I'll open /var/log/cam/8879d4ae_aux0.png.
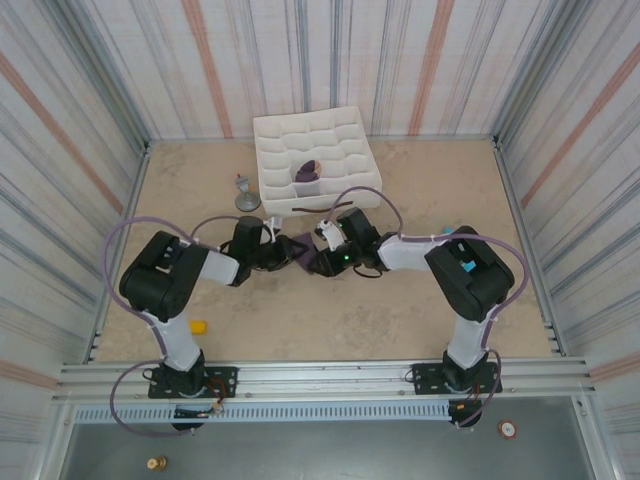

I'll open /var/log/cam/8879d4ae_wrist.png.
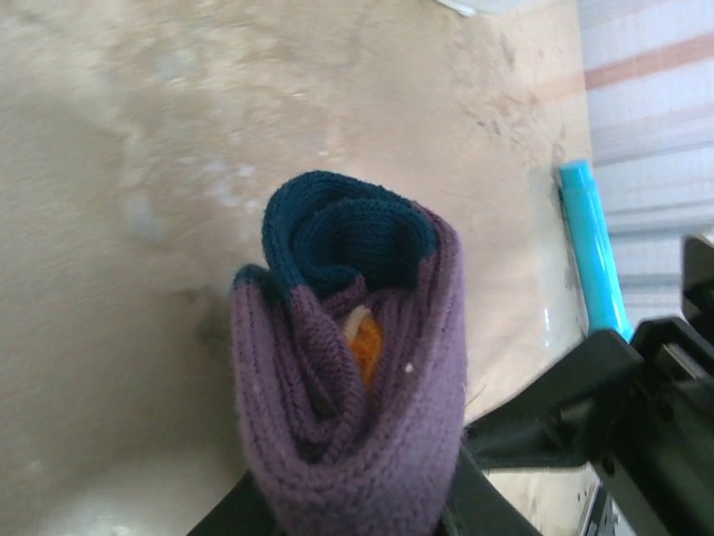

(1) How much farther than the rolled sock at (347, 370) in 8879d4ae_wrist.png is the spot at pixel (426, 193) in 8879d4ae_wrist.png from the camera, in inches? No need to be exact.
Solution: 6
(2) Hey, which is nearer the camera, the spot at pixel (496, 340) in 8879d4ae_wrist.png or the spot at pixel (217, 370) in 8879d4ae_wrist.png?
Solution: spot at pixel (217, 370) in 8879d4ae_wrist.png
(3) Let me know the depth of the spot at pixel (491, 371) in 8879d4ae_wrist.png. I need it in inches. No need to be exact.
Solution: 10
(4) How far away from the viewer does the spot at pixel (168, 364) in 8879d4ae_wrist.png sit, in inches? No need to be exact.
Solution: 4
